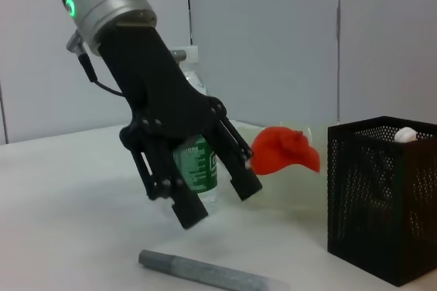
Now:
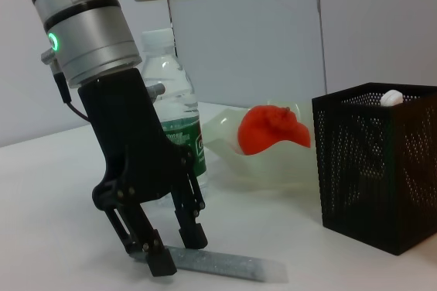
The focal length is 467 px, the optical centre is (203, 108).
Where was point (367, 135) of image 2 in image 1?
[379, 168]
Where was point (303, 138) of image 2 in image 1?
[314, 163]
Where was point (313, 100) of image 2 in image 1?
[329, 128]
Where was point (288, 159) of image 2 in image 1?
[298, 182]
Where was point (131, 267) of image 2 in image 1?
[139, 273]
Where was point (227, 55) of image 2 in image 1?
[243, 73]
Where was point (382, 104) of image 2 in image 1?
[396, 139]
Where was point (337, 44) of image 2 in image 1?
[353, 73]
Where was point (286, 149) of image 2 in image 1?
[297, 173]
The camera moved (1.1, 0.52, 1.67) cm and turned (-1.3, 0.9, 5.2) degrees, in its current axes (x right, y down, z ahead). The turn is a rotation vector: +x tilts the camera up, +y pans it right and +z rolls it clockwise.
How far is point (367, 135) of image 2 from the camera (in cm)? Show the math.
Match in image 1: (379, 168)
Lens distortion: small
Corrected for the turn = (379, 168) rotated by (1.3, -0.9, -5.2) degrees = (374, 141)
Shift in x = 374 - 367 = 7 px, too small to triangulate
Depth by eye ≈ 33.1 cm
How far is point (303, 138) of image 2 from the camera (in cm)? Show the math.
Match in image 1: (314, 163)
Lens distortion: small
Corrected for the turn = (314, 163) rotated by (1.3, -0.9, -5.2) degrees = (310, 142)
Shift in x = 310 - 303 = 7 px, too small to triangulate
Depth by eye ≈ 53.7 cm
